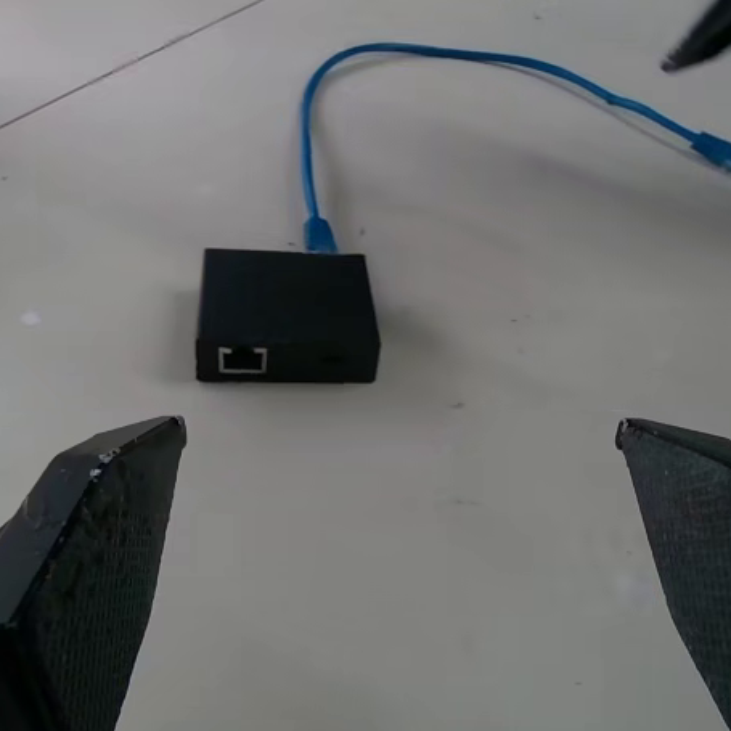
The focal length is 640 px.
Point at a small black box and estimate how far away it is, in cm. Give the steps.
Position in the image: (288, 317)
Edges: (200, 315), (375, 315)
Size in pixels = 375 - 200 = 175 px
Physical size ~ 5.0 cm
Depth = focal length * physical size / size in pixels = 640 * 5.0 / 175 = 18.3 cm
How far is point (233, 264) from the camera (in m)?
0.193
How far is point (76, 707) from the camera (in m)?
0.063
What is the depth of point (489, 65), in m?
0.335
